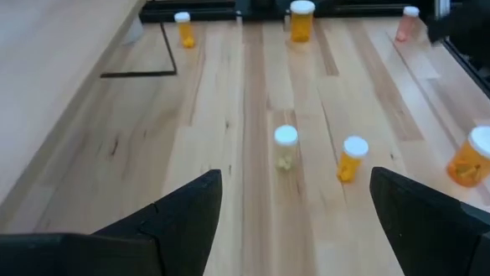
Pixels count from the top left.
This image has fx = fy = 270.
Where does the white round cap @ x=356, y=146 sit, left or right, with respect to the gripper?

Right

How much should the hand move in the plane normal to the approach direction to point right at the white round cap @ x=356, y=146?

Right 3.2 in, down 2.3 in

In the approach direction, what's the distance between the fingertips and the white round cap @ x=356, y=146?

7.0 in

